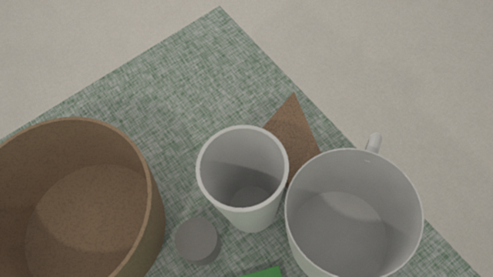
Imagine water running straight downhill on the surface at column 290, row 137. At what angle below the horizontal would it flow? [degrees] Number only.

66

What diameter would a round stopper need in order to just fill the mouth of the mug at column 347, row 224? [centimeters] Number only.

9.6

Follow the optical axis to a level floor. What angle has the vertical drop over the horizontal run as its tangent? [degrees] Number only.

64

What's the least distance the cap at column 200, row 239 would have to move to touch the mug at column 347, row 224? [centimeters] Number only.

6.2

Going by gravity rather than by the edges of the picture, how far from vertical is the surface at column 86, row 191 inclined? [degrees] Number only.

90

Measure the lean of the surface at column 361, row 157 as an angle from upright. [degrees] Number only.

1

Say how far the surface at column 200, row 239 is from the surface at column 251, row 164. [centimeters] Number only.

8.0

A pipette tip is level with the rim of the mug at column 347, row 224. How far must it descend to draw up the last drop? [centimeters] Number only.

9.0

